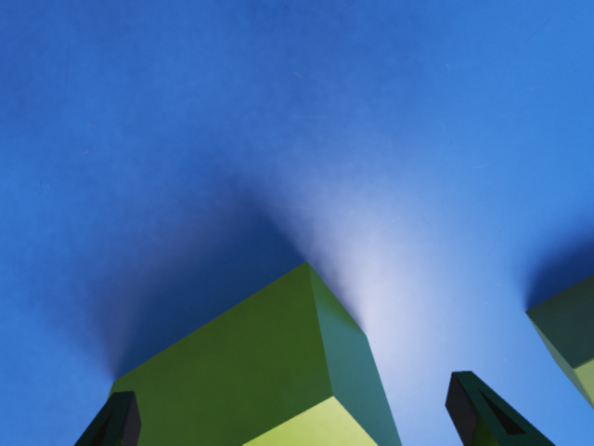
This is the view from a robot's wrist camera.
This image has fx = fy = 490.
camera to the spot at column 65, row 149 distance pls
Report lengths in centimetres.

16.6 cm

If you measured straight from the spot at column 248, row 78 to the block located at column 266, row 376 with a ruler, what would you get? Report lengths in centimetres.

9.7 cm

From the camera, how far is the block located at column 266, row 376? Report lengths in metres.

0.151 m

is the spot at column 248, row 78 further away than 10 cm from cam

yes

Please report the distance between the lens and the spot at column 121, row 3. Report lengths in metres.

0.148 m

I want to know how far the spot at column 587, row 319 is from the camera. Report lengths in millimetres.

192 mm

